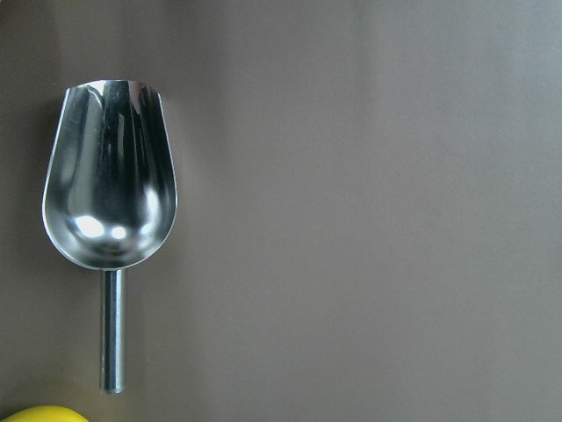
Q: Camera-to-steel scoop at (109, 176) range (centimetres)? Number only.
A: 31.9
Q: What's the z-distance of point (515, 149) from the camera (centimetres)? Number only.
A: 37.4
Q: Tell me the distance between the camera and point (266, 229). In centimetres, please. Number only.
A: 36.0
Q: Less than 73cm from the camera: is that where point (39, 227) is? (yes/no)
A: yes
Q: Check: point (176, 50) nearer than 24cm to camera? (yes/no)
A: no
Q: Can you tell how far point (14, 274) is from the camera (centimetres)? Number only.
A: 34.3
Q: How much distance separates the camera from point (19, 41) (centimetres)? Number only.
A: 31.7
